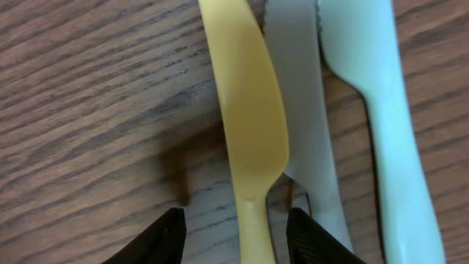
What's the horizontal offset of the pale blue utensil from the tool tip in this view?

5.5 centimetres right.

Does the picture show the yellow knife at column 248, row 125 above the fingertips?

Yes.

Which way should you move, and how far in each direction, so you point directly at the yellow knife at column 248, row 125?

0.6 centimetres right, 3.7 centimetres up.

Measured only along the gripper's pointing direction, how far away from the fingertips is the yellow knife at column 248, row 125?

0.9 centimetres.

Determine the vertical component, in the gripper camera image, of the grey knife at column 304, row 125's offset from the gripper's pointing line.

3.6 centimetres up.

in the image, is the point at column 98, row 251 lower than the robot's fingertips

Yes.

